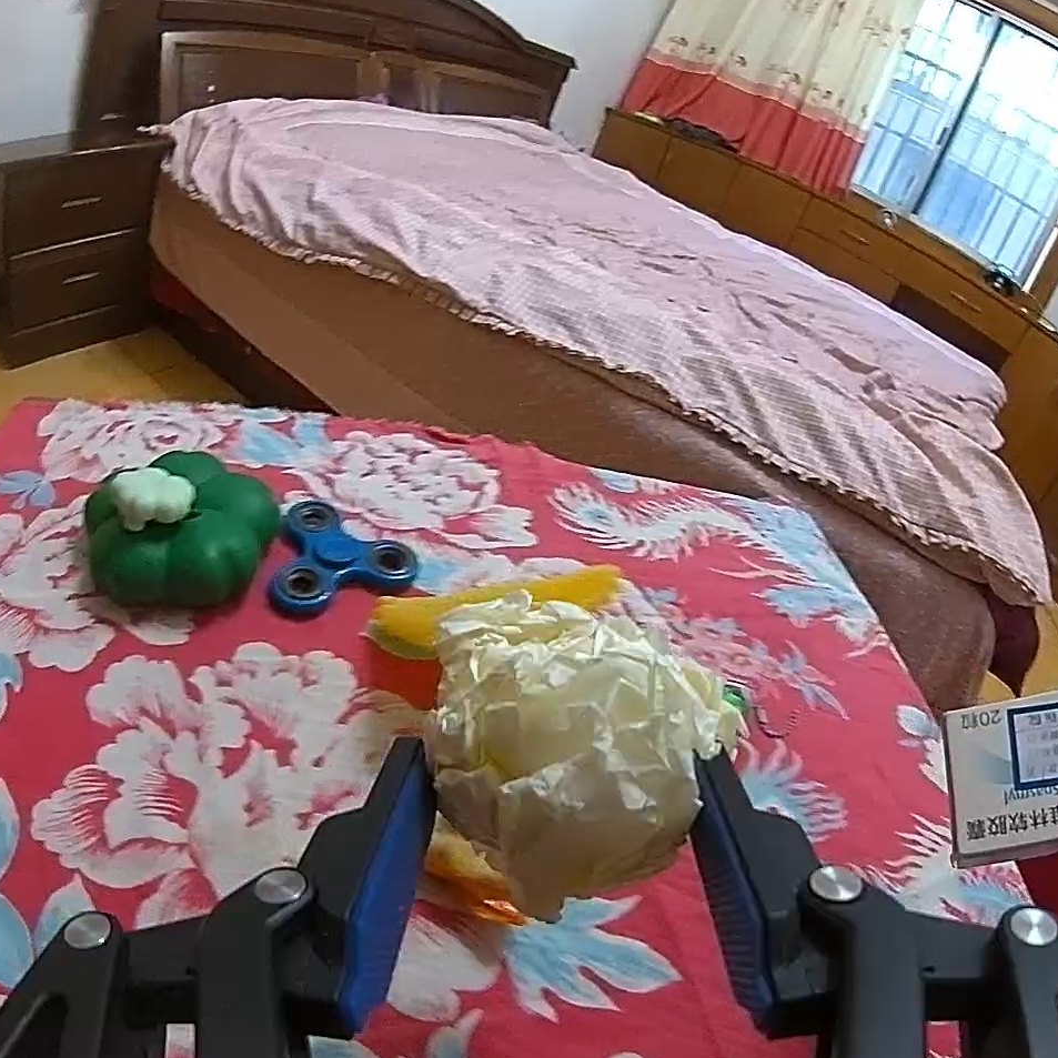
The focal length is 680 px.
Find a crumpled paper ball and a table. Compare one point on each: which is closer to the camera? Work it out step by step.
Crumpled paper ball: pixel (577, 736), depth ≈ 10.3 cm
Table: pixel (56, 792), depth ≈ 17.8 cm
Depths: 10.3 < 17.8
Answer: crumpled paper ball
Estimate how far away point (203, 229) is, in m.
1.135
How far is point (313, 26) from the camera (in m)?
1.439
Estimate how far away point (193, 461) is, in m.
0.285
